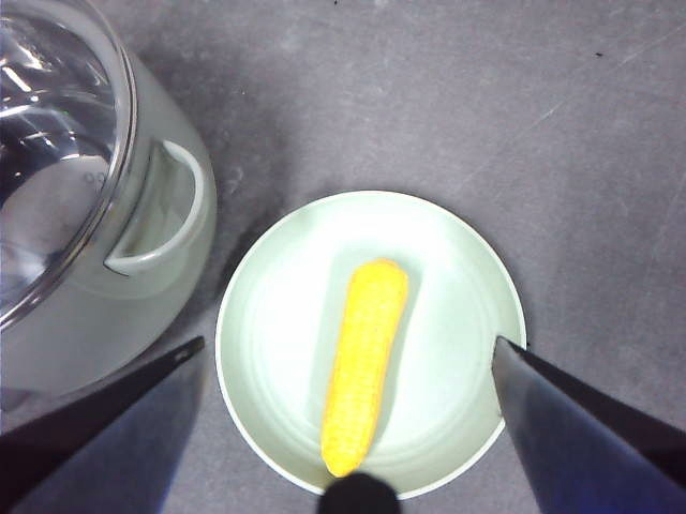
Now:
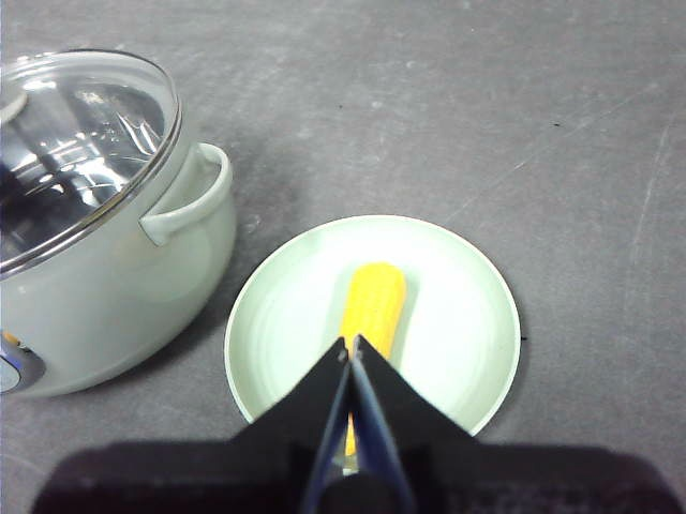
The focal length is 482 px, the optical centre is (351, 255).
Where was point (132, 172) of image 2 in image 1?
[83, 118]
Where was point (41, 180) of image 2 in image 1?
out of view
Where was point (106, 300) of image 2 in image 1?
[81, 342]
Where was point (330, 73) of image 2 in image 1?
out of view
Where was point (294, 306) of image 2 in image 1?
[287, 295]
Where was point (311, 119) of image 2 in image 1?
[298, 21]
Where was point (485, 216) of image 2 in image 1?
[501, 186]
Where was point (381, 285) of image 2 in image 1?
[382, 296]
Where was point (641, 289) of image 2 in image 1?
[657, 292]
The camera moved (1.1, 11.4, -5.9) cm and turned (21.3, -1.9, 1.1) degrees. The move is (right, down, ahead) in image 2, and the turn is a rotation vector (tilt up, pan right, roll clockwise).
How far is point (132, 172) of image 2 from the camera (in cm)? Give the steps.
Match in image 1: (83, 118)
Lens distortion: small
Corrected for the turn = (83, 118) rotated by (-21.3, 1.9, -1.1) degrees = (111, 306)
Parallax in y = 306 - 172 = 134 px
Pixels from centre = 306 - 255 = 51 px
Depth = (focal length * move down - pixels from centre * move ahead) / parallax = (482 * 11.4 - 51 * (-5.9)) / 134 = (5494.8 - (-300.9)) / 134 = 5795.7 / 134 = 43.3 cm
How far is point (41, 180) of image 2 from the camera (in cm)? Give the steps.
Match in image 1: out of view, so can't triangulate
Depth ≈ 41.2 cm
